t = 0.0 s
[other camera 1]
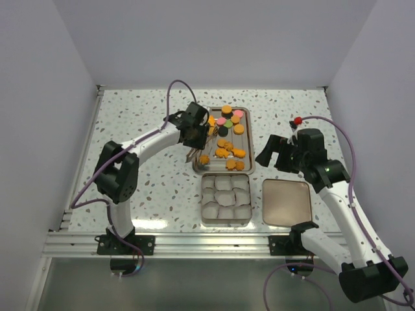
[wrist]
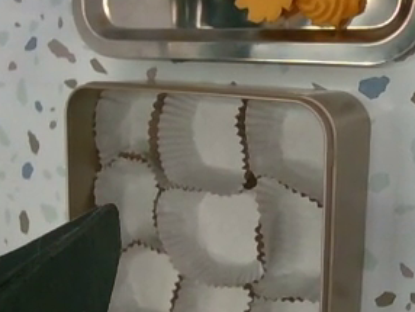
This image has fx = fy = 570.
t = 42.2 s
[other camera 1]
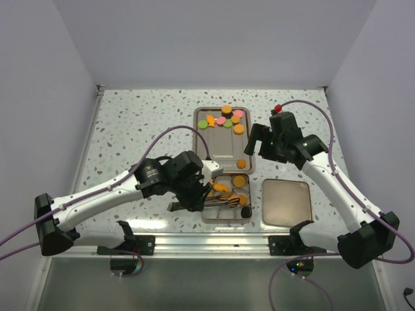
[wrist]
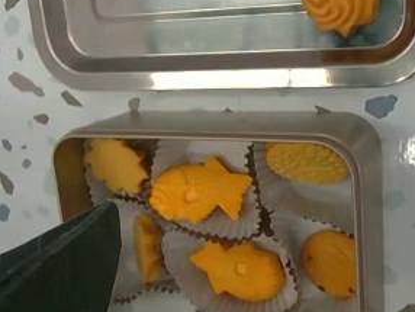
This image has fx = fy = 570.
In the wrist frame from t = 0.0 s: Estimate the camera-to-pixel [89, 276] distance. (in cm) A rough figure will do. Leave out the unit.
13
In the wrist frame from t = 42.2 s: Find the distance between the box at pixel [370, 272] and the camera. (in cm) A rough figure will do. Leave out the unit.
30
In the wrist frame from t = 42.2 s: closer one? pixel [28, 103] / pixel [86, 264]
pixel [86, 264]
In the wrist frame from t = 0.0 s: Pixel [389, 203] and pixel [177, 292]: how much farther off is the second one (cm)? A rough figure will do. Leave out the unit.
6
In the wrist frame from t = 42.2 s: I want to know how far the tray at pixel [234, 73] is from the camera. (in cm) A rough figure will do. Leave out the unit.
34
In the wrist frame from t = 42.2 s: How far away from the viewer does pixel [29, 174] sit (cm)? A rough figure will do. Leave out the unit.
44
